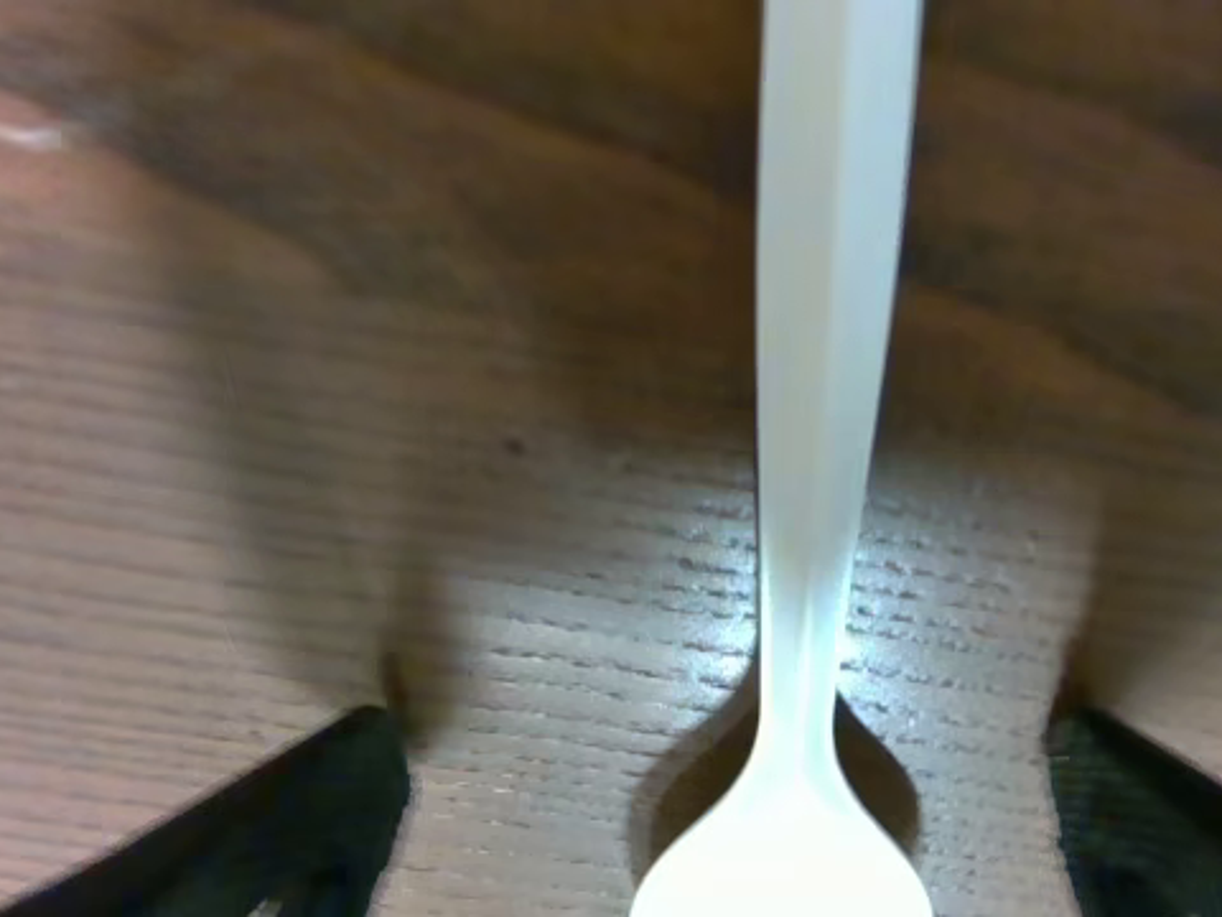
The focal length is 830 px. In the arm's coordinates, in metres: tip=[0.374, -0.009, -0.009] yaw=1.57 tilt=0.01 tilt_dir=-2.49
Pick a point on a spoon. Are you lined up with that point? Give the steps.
Spoon: at (790, 854)
Where the gripper would land: (711, 742)
Error right in the image ≈ 0.009 m
Error up in the image ≈ -0.013 m
Image right, in the arm's axes = (cos(yaw), sin(yaw)) = (cos(1.57), sin(1.57)) = (0.001, 1.000)
Image up, in the arm's axes = (-sin(yaw), cos(yaw)) = (-1.000, 0.001)
Move = error right · image right + error up · image up = 0.009 · (0.001, 1.000) + (-0.013) · (-1.000, 0.001) = (0.013, 0.009) m
Target = tip + move = (0.374, -0.009) + (0.013, 0.009) = (0.387, 0.000) m
Distance to move = √(0.013² + 0.009²) = 0.016 m
Lined up (within 0.02 m)? 0.016 < 0.02, so yes
